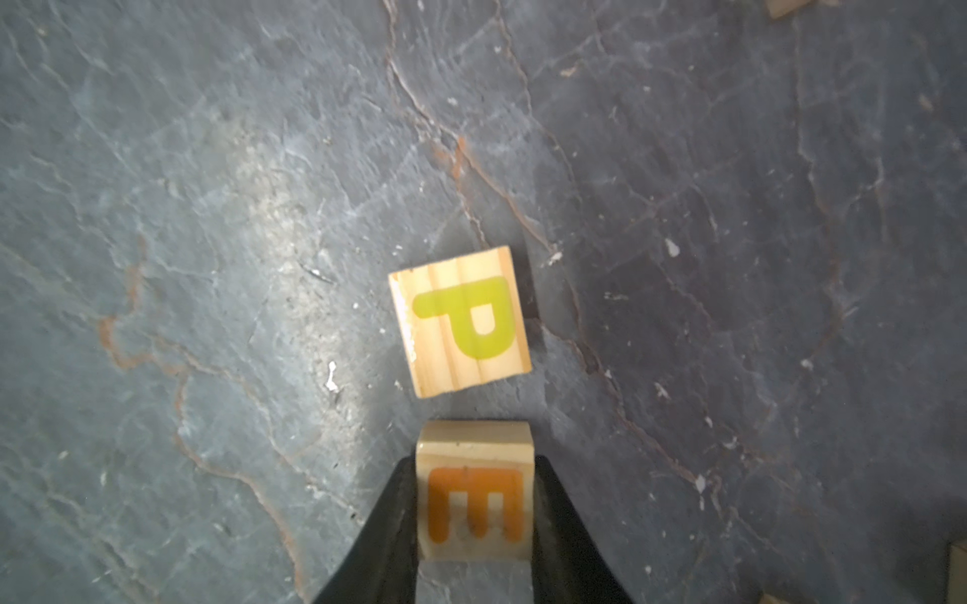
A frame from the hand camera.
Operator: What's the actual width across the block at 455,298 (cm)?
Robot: 3 centimetres
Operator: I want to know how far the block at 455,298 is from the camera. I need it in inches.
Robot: 3 inches
